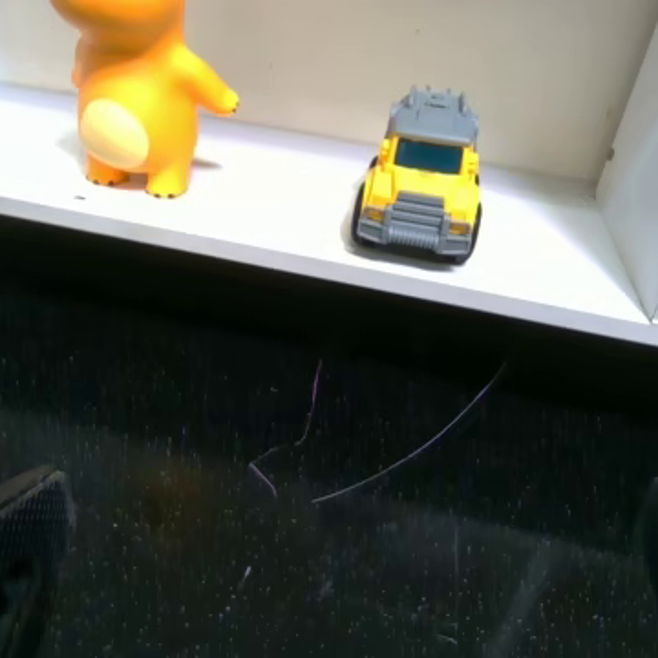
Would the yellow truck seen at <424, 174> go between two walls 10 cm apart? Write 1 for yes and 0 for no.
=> 1
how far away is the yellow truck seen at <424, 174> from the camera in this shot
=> 287 mm
